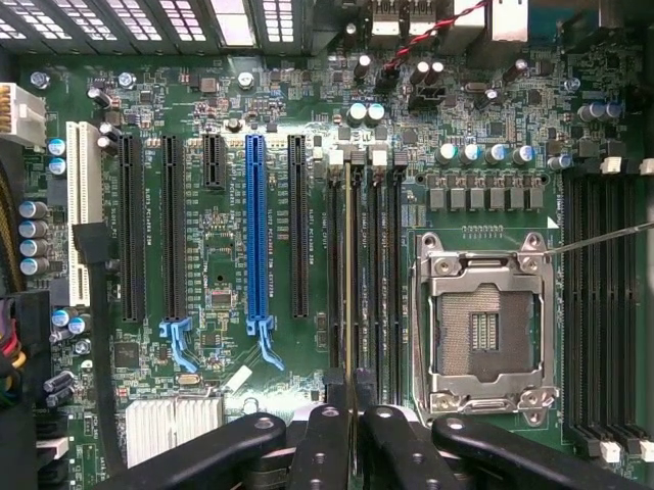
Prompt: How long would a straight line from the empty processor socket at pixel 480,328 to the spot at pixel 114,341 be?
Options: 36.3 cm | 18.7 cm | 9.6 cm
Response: 18.7 cm

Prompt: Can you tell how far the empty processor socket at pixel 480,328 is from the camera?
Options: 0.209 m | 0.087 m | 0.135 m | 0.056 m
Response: 0.209 m

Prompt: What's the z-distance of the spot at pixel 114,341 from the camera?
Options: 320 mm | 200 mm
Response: 200 mm

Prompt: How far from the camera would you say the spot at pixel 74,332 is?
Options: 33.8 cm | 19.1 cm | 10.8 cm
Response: 19.1 cm

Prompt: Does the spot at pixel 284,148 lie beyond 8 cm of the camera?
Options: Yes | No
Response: Yes

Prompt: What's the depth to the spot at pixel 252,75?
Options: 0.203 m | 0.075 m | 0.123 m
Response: 0.203 m

